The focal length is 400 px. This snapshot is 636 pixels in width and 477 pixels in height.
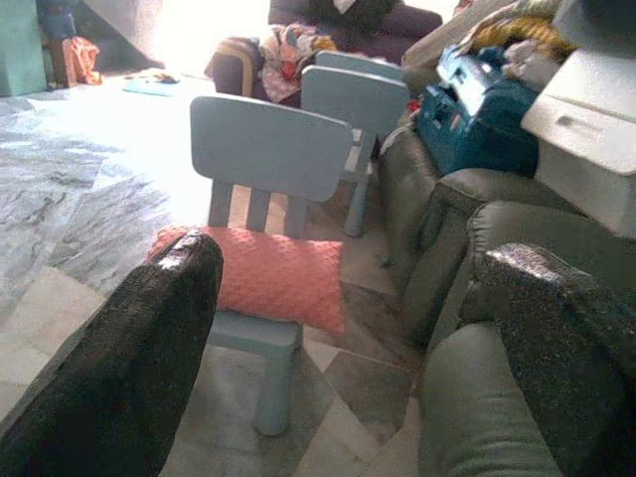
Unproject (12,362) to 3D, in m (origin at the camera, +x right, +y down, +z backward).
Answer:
(-0.731, 0.311, -0.948)

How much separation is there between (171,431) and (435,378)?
71.0cm

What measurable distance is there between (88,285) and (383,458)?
0.947 m

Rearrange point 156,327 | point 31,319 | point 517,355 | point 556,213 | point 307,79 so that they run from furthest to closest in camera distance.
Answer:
point 307,79 > point 31,319 > point 556,213 > point 517,355 > point 156,327

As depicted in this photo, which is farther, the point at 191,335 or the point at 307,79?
the point at 307,79

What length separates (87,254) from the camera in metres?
1.299

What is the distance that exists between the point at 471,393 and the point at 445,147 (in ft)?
2.482

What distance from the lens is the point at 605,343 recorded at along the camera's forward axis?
6.3 cm

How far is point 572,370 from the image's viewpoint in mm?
70

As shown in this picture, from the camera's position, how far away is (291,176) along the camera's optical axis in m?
0.918

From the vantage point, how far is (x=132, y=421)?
0.063m

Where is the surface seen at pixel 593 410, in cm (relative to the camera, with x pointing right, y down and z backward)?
(4.4, 2.9, -6.6)

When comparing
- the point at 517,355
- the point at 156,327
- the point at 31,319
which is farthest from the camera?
the point at 31,319

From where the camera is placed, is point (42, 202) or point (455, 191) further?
point (42, 202)

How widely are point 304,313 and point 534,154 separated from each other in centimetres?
70.5

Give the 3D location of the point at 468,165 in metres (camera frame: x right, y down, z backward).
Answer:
(0.389, -0.173, -1.066)

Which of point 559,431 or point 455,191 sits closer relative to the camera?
point 559,431

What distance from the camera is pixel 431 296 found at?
1031mm

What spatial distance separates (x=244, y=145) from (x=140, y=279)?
858 millimetres

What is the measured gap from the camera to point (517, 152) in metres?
1.021

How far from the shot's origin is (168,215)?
156.5cm

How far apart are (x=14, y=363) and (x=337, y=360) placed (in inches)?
31.28

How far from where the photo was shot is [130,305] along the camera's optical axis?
6.7cm
